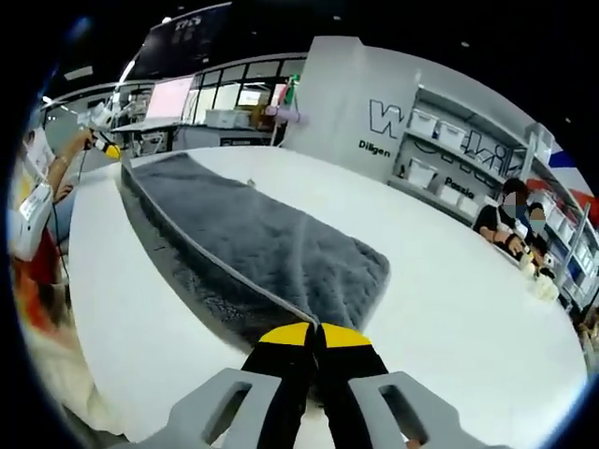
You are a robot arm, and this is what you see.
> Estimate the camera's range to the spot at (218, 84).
12.7 ft
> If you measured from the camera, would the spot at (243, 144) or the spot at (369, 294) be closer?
The spot at (369, 294)
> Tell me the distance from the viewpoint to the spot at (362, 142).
8.2 ft
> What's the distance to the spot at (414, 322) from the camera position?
0.7 ft
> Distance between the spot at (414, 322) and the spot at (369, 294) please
0.2 ft
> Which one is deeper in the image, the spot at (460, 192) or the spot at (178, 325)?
The spot at (460, 192)
